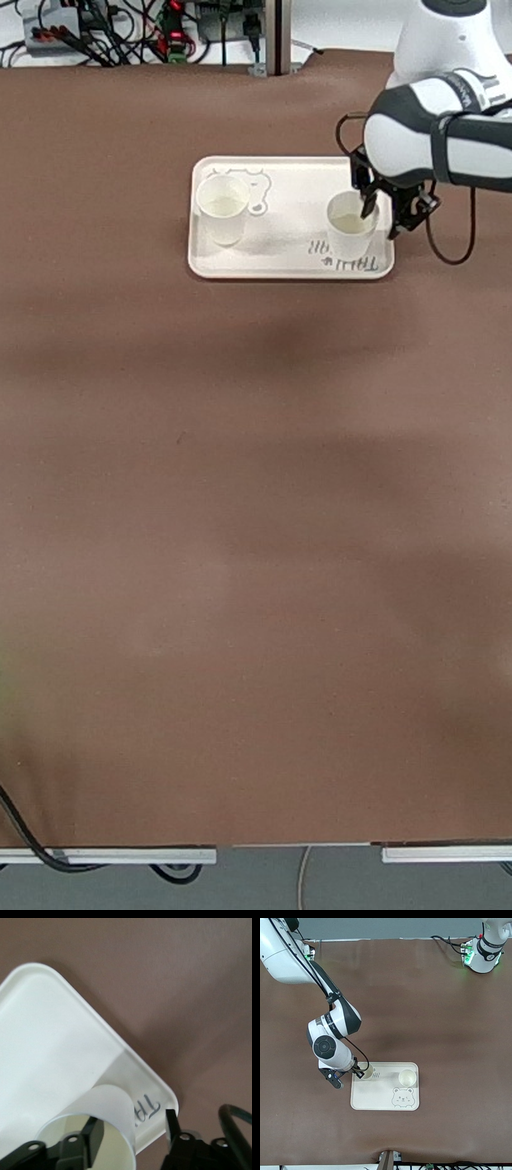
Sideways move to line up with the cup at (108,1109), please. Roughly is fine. left 2 centimeters
